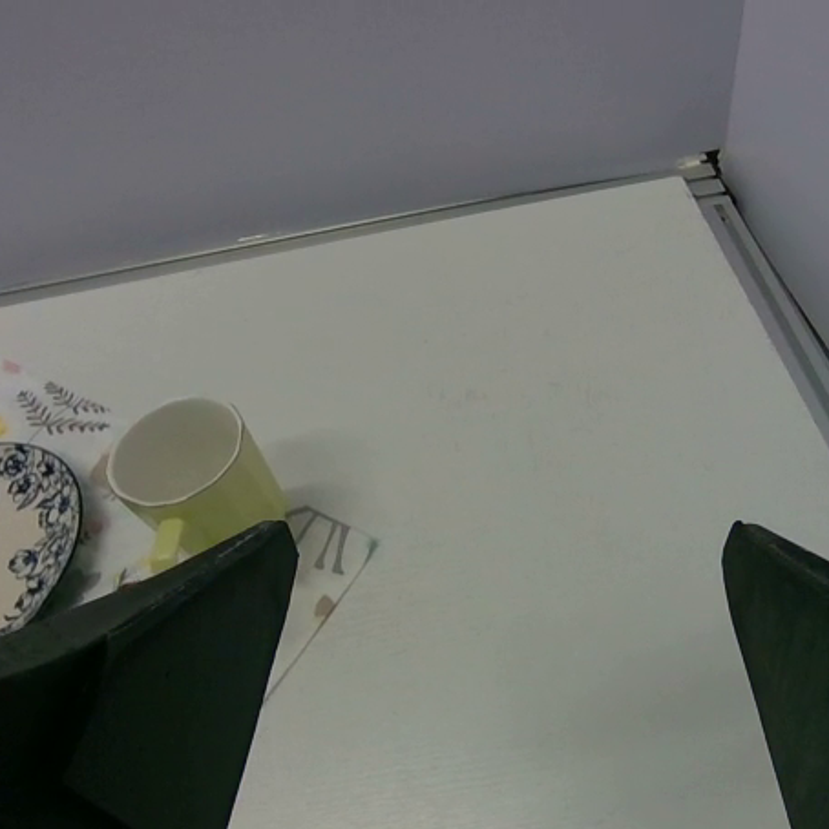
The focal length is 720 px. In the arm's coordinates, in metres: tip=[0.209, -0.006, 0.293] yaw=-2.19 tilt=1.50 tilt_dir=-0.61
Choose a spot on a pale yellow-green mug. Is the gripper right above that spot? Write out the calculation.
Pale yellow-green mug: pixel (178, 448)
Where the gripper would land: (570, 803)
Gap right in the image ≈ -0.234 m
Gap up in the image ≈ 0.192 m
Image right, in the arm's axes = (cos(yaw), sin(yaw)) = (cos(-2.19), sin(-2.19)) = (-0.580, -0.814)
Image up, in the arm's axes = (-sin(yaw), cos(yaw)) = (0.814, -0.580)
Move = gap right × image right + gap up × image up = -0.234 × (-0.580, -0.814) + 0.192 × (0.814, -0.580) = (0.292, 0.079) m
Target = tip + move = (0.209, -0.006) + (0.292, 0.079) = (0.501, 0.073) m
Distance to move = √(0.292² + 0.079²) = 0.302 m
Lined up (within 0.02 m)? 0.302 ≥ 0.02, so no
